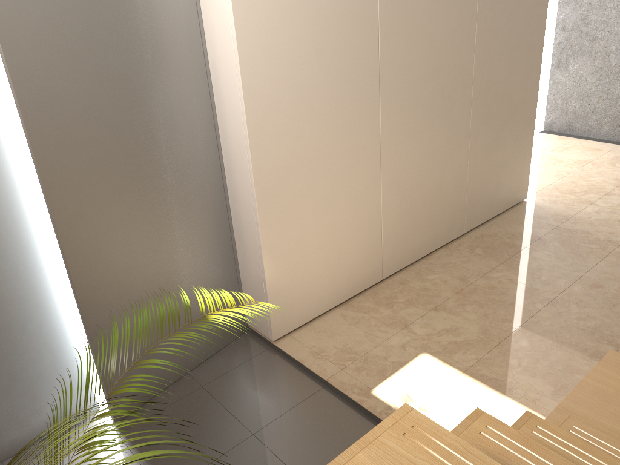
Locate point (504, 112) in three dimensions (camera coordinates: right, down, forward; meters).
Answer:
(1.25, -0.77, 3.46)

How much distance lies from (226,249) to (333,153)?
686 millimetres

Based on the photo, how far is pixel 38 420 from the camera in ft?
7.17

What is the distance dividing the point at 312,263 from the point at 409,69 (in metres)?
1.11

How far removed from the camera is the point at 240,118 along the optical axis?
2200 mm

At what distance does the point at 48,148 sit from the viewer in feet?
5.90

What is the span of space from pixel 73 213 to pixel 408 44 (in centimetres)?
177

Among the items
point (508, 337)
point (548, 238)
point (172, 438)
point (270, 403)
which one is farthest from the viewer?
point (548, 238)

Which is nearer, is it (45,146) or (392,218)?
(45,146)

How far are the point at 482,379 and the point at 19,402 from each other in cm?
190

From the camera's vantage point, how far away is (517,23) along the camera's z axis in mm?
3269

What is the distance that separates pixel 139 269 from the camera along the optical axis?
7.20ft

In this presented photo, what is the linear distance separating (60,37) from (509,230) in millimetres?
2888

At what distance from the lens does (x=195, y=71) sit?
2.20 metres

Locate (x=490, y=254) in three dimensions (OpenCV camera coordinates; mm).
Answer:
(1108, 136, 3302)

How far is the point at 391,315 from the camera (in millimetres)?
2792

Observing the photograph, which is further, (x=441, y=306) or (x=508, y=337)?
(x=441, y=306)

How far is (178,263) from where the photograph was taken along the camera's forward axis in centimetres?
235

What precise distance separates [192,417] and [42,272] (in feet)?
2.79

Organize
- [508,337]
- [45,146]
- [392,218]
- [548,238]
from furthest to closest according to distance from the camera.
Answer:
1. [548,238]
2. [392,218]
3. [508,337]
4. [45,146]

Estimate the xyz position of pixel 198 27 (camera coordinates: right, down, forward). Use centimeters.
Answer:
(-45, -82, 216)

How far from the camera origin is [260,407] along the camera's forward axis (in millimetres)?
2301

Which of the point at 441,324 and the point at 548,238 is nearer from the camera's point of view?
the point at 441,324
